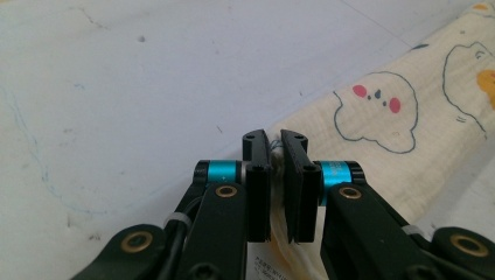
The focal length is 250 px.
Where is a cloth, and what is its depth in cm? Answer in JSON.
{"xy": [406, 121], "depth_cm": 16.8}
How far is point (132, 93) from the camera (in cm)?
16.6
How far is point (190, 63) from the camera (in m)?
0.19
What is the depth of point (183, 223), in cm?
6.4
